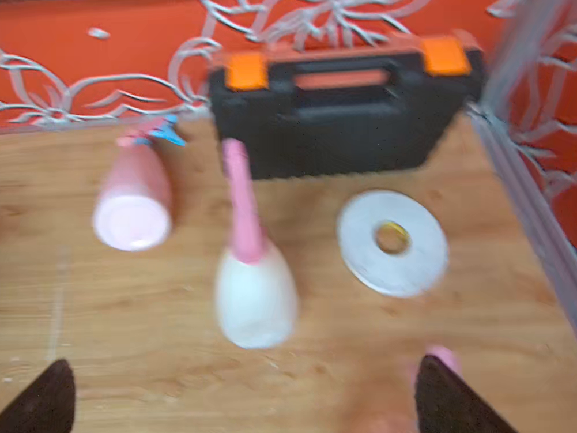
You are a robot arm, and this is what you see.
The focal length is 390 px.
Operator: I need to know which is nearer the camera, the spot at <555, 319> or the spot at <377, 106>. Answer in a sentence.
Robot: Of the two, the spot at <555, 319> and the spot at <377, 106>, the one nearest the camera is the spot at <377, 106>.
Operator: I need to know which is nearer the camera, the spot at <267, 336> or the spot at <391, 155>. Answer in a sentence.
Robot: Of the two, the spot at <267, 336> and the spot at <391, 155>, the one nearest the camera is the spot at <267, 336>.
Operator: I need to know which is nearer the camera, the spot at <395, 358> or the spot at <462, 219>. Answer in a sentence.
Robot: Of the two, the spot at <395, 358> and the spot at <462, 219>, the one nearest the camera is the spot at <395, 358>.
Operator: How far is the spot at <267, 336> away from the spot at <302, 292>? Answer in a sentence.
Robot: In the real scene, the spot at <267, 336> and the spot at <302, 292> are separated by 0.076 m, point to point.
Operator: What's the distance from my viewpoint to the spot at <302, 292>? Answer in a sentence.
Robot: The spot at <302, 292> lies at roughly 0.457 m from the camera.
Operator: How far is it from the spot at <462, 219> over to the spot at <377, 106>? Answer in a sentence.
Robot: Measured in 3D, the distance from the spot at <462, 219> to the spot at <377, 106> is 0.200 m.
